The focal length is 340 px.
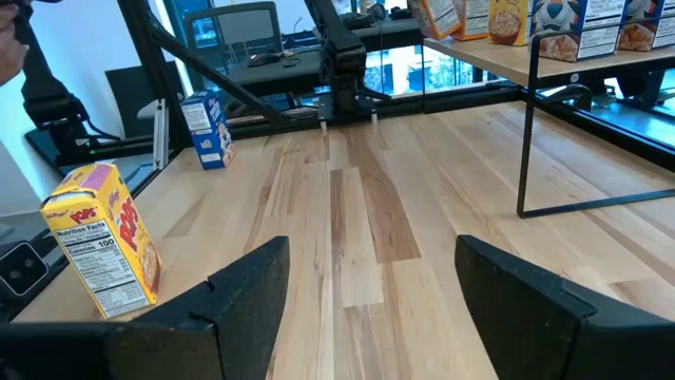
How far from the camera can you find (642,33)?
317 mm

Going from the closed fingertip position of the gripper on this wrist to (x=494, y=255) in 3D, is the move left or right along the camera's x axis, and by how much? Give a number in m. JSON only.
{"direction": "right", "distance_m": 0.028}

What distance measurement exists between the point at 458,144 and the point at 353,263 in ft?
1.057

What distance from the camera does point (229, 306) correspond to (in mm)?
65

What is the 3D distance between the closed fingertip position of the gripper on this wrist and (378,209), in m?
0.313

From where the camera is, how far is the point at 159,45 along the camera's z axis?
646 millimetres

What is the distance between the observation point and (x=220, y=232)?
42.3 centimetres

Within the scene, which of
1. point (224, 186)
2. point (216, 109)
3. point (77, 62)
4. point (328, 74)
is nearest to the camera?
point (224, 186)

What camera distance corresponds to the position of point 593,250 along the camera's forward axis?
12.20 inches

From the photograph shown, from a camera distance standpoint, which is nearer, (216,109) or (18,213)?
(216,109)

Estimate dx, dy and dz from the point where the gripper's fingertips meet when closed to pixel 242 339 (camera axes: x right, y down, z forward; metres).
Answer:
(-0.032, 0.012, -0.039)

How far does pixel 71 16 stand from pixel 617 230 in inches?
163.18

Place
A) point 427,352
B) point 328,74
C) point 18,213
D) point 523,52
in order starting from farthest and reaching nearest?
1. point 18,213
2. point 328,74
3. point 523,52
4. point 427,352

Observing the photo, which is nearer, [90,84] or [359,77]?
[359,77]

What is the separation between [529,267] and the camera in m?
0.080

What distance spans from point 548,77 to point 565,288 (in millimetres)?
291

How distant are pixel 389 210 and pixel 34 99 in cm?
73.9

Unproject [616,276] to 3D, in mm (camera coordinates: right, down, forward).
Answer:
(225, 71, 281)

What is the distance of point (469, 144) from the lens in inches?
21.93

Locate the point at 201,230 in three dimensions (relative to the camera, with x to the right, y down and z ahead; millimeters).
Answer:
(-182, 51, 434)

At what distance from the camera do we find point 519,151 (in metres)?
0.509

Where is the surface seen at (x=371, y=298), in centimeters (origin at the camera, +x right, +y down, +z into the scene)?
(2.3, 9.3, 29.7)

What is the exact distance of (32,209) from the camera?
98.96 inches

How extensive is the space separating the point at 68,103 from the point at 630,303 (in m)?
0.929

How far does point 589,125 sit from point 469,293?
578mm

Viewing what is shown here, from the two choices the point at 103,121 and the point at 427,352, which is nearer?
the point at 427,352

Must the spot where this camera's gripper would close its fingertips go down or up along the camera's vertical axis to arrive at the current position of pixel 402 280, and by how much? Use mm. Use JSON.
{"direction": "down", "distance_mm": 63}
